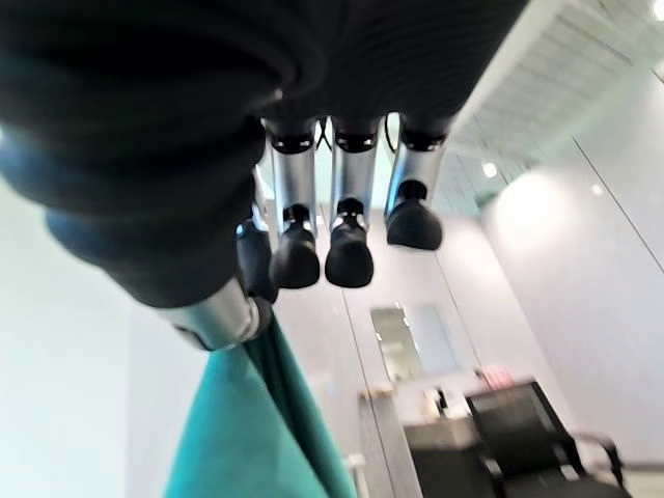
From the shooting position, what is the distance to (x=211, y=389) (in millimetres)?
88

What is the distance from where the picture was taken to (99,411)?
80.2cm

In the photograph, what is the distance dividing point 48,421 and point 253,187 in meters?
0.952

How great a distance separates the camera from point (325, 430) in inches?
3.96

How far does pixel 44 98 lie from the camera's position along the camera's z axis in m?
0.043

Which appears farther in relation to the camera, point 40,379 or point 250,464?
point 40,379

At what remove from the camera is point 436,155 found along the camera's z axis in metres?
0.121

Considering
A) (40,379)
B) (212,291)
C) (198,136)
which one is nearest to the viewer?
(198,136)

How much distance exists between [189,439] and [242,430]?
1.4cm

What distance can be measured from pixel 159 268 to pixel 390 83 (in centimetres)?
6.2

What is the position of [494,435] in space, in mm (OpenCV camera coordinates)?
(874, 837, 1614)

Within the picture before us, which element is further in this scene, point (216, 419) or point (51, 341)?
point (51, 341)

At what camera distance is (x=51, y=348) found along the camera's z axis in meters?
0.787

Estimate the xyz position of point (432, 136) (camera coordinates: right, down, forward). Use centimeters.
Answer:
(3.9, -4.3, 11.0)

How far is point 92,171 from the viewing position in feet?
0.162

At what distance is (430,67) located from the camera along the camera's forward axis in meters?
0.068

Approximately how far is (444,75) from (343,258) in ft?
0.223

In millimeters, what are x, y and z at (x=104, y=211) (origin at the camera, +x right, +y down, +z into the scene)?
(-34, -9, 53)

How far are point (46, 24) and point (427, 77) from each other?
0.215 ft

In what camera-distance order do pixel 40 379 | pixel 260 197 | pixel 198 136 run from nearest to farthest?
1. pixel 198 136
2. pixel 260 197
3. pixel 40 379

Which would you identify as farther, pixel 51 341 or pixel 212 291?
pixel 51 341

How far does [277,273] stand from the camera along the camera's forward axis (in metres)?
0.121

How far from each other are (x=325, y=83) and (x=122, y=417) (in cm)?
99.6
